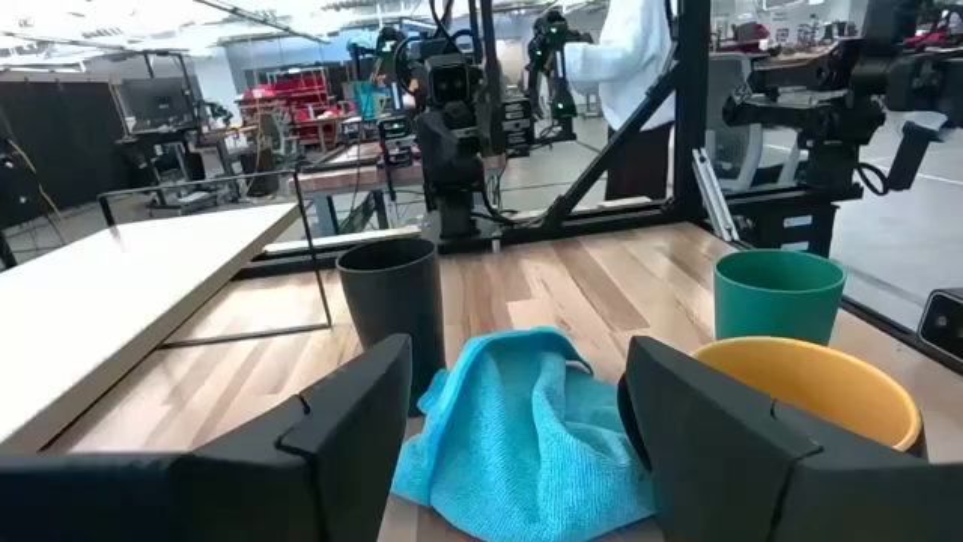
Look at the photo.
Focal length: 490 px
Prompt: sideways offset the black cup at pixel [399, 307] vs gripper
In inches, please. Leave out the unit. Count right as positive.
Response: -2.9

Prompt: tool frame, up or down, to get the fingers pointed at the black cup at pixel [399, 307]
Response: down

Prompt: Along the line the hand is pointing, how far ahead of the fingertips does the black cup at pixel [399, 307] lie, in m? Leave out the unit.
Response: 0.235

